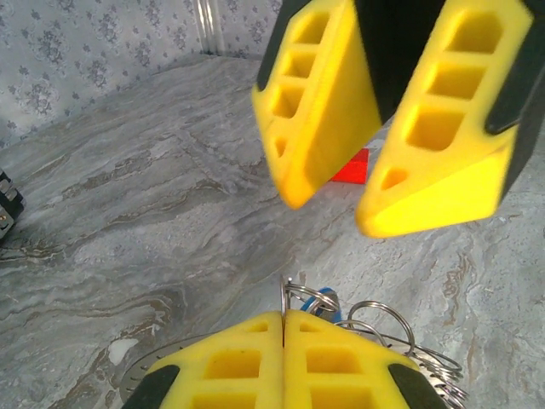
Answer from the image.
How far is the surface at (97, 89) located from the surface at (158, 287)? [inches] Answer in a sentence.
The direct distance between the surface at (97, 89) and the surface at (158, 287) works out to 19.8 in.
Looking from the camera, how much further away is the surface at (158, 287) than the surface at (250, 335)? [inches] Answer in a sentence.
Behind the surface at (250, 335), at a greater camera distance, sits the surface at (158, 287), by 8.4 in.
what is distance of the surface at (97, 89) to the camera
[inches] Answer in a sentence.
The surface at (97, 89) lies at roughly 24.6 in from the camera.
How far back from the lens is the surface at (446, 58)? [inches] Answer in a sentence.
The distance from the camera to the surface at (446, 58) is 3.0 in.
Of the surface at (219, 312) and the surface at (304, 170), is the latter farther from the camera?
Nope
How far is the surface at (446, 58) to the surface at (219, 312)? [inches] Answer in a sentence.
The 3D distance between the surface at (446, 58) and the surface at (219, 312) comes to 9.4 in.
